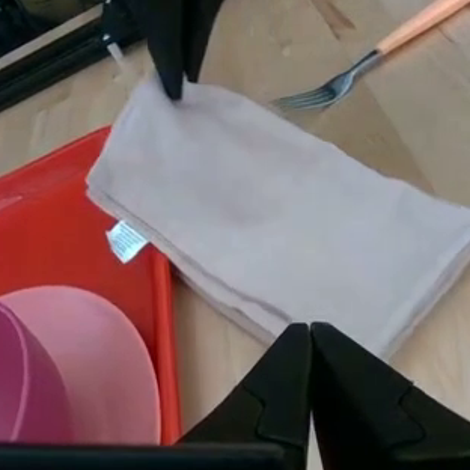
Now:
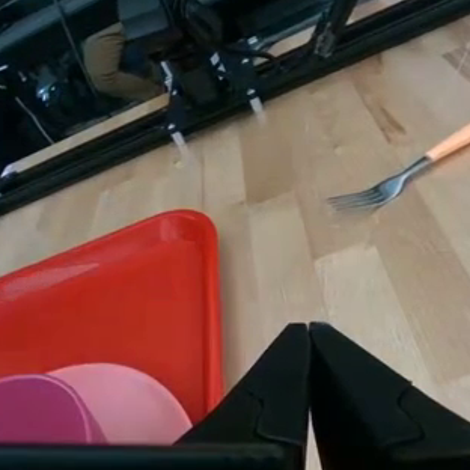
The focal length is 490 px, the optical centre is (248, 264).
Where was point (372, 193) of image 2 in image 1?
[322, 92]
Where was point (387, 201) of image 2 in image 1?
[337, 98]
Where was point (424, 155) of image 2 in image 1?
[374, 49]
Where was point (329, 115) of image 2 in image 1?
[275, 14]
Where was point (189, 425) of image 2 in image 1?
[138, 337]
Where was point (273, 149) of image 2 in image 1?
[217, 55]
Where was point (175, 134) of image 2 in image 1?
[111, 46]
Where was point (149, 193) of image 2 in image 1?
[88, 111]
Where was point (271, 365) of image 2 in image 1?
on the gripper
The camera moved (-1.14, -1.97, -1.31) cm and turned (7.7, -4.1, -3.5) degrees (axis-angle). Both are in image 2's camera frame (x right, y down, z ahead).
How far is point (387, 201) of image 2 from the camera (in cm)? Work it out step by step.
Match in image 1: (337, 98)
Lens distortion: small
With the camera's turn undone = (337, 98) rotated by (-7.7, 4.1, 3.5) degrees = (378, 173)
Parallax in y = 173 - 201 = -28 px
Pixels from centre = 173 - 264 = -91 px
Depth = (focal length * move down - pixels from centre * move ahead) / parallax = (490 * (-1.97) - (-91) * (-1.31)) / (-28) = (-965.3 - 119.21) / (-28) = -1084.51 / (-28) = 38.7 cm
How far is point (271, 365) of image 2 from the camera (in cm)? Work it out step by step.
Match in image 1: it moves with the camera, so can't triangulate
Estimated depth: about 8.3 cm
